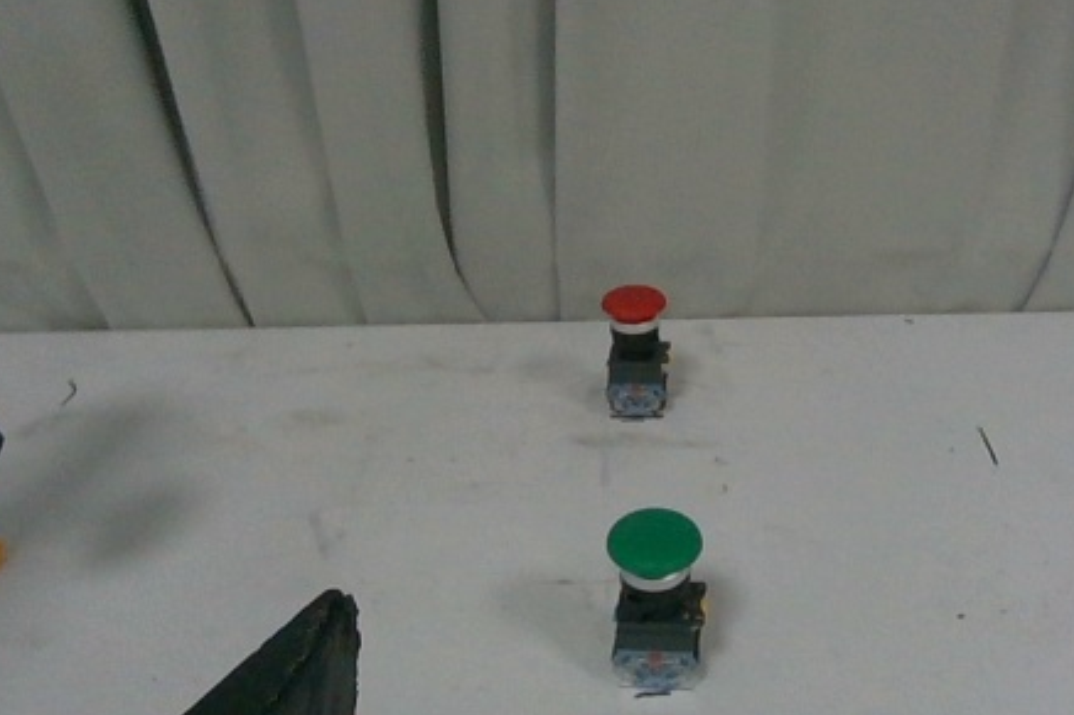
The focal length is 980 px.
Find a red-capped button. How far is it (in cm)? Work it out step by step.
Location: (627, 303)
Edges: (603, 304), (664, 304)
Apparent size = 664 - 603 = 61 px
Actual size: about 3.6 cm
Distance from the camera = focal length * actual size / apparent size = 980 * 3.6 / 61 = 57.8 cm
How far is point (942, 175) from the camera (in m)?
0.64
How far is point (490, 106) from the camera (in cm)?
61.0
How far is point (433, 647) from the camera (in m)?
0.45
